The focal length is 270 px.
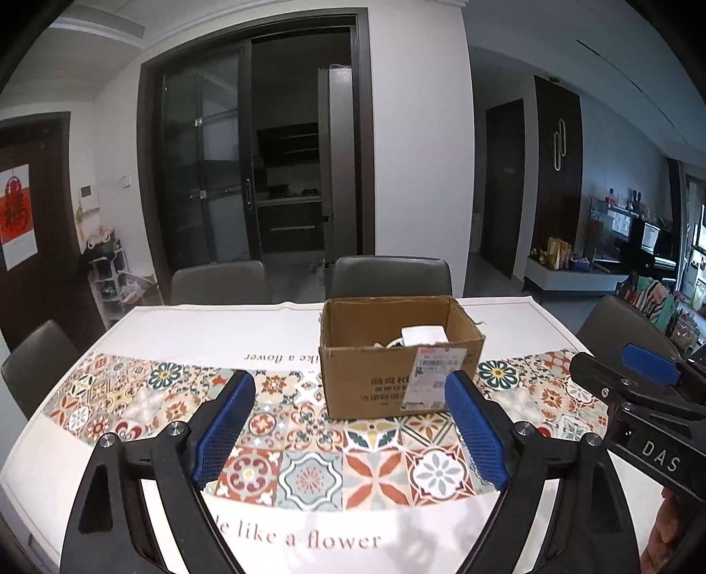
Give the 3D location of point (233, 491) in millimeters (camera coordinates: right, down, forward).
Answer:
(-164, 269, 288)

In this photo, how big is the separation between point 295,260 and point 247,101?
2230 millimetres

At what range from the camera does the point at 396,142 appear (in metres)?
1.283

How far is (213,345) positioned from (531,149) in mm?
3015

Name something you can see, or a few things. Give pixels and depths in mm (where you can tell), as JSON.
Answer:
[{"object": "open cardboard box", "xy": [375, 379], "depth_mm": 371}, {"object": "patterned tablecloth", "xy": [309, 477], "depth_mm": 321}, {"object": "dark glass sliding door", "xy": [245, 168]}]

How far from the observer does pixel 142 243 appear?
1503 mm

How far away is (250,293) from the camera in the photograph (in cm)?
82.0

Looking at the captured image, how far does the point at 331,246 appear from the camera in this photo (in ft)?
5.990

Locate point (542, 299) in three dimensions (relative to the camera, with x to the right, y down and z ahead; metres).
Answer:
(1.875, -0.014, 2.162)

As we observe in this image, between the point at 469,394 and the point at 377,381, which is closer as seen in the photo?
the point at 469,394

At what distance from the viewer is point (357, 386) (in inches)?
14.82

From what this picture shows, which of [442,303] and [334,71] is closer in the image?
[442,303]

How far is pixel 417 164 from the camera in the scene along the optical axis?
1.334 metres

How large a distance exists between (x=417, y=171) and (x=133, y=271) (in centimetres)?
211.3

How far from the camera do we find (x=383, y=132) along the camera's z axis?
1.258 metres

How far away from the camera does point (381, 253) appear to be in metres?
1.575

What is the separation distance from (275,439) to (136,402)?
0.335 meters

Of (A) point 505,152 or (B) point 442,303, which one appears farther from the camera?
(A) point 505,152
